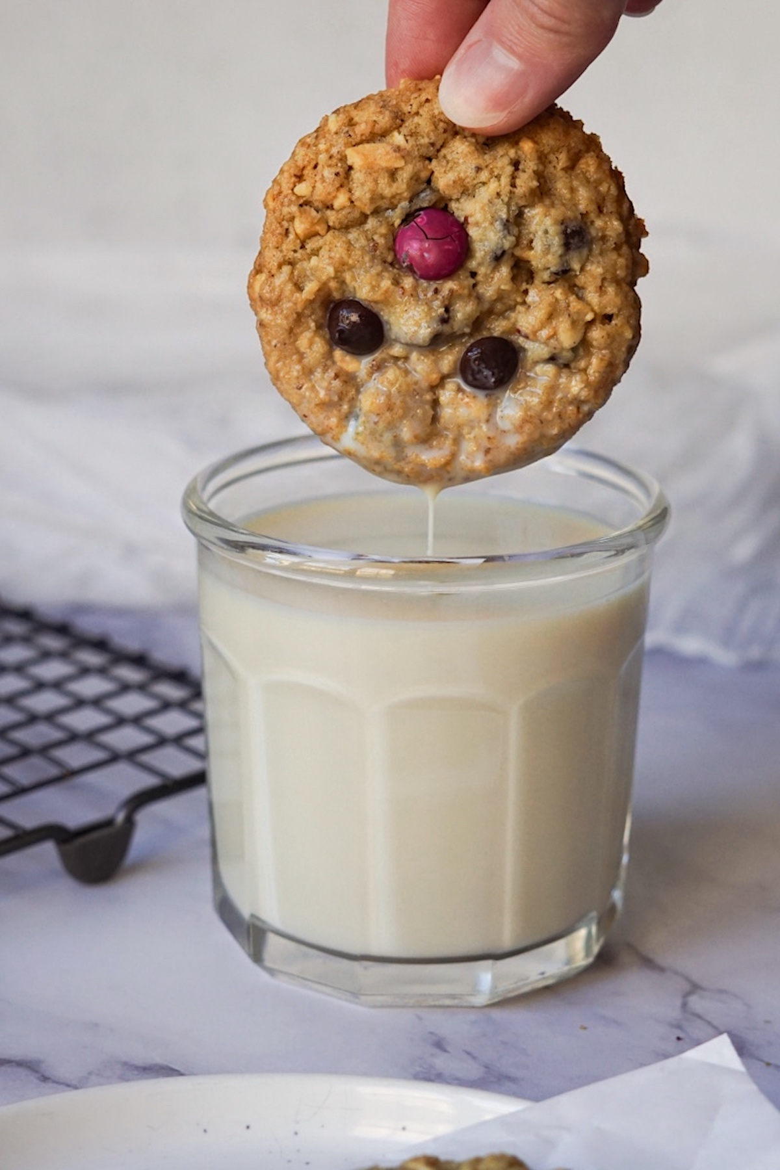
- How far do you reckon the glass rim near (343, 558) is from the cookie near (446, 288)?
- 4.8 centimetres
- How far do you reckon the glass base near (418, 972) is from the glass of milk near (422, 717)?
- 5.0 centimetres
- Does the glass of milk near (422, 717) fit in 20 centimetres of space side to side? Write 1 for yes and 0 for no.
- 1
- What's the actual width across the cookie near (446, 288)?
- 6.5 centimetres
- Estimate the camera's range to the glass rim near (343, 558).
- 37.8 centimetres
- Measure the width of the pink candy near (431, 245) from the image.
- 1.2 centimetres
